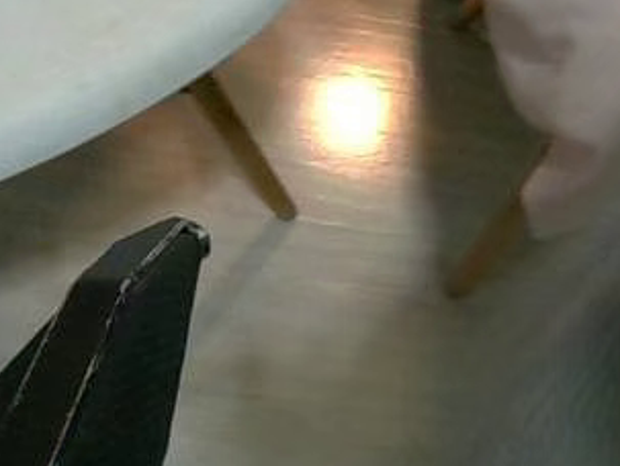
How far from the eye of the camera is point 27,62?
462mm

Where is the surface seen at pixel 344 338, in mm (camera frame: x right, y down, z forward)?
(36, 100, 834)

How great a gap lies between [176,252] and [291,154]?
2.687 ft

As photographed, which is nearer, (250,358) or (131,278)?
(131,278)

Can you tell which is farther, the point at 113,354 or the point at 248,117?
the point at 248,117

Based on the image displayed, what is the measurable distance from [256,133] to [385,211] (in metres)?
0.17

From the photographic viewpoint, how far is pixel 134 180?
0.91 metres

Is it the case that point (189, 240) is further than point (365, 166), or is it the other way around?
point (365, 166)

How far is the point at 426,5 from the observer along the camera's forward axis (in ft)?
3.31

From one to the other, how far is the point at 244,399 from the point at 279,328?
7.4cm

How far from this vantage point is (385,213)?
879 millimetres

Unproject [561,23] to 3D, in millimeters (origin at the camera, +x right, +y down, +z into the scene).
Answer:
(109, -91, 347)

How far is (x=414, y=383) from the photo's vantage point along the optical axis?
0.82 meters

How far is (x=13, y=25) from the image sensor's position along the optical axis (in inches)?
18.89

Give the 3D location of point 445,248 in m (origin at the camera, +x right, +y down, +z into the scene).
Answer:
(0.140, 0.015, 0.862)

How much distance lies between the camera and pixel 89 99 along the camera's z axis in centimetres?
44.0

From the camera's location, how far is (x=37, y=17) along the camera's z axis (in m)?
0.48

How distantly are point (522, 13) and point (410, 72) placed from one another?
1.979 ft

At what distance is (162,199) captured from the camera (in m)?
0.90

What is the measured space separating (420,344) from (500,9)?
505mm

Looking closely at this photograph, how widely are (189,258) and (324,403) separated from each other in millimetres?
739
